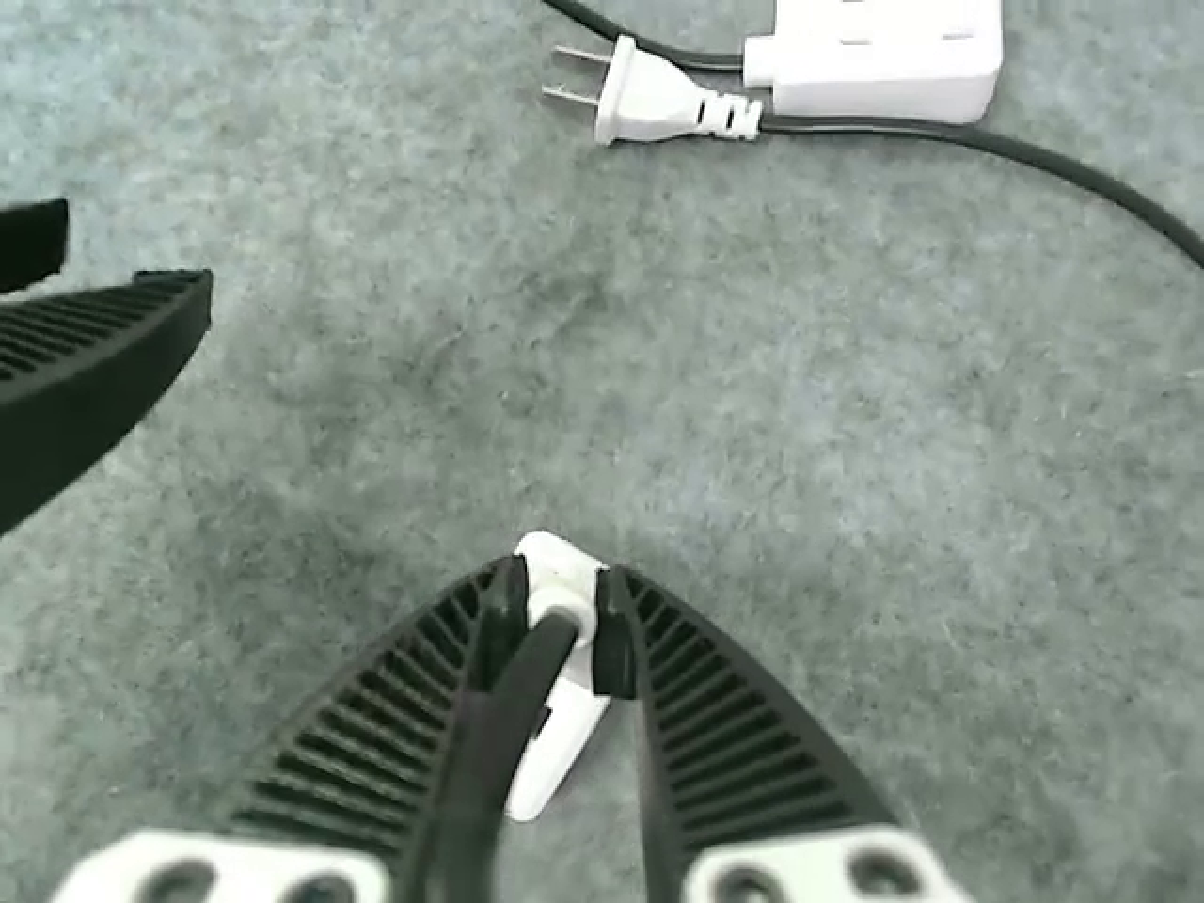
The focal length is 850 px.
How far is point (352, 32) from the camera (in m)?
0.246
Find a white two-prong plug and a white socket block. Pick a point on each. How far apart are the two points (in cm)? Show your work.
White two-prong plug: at (649, 102), depth ≈ 21.6 cm
White socket block: at (838, 57), depth ≈ 20.7 cm
Gap in the image plane ≈ 4.5 cm
Depth gap = 21.6 - 20.7 = 0.9 cm
Straight-line distance = √(gap in the image plane² + depth gap²) = √(4.5² + 0.9²) = 4.6 cm
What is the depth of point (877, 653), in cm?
18.0
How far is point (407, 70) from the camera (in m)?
0.239
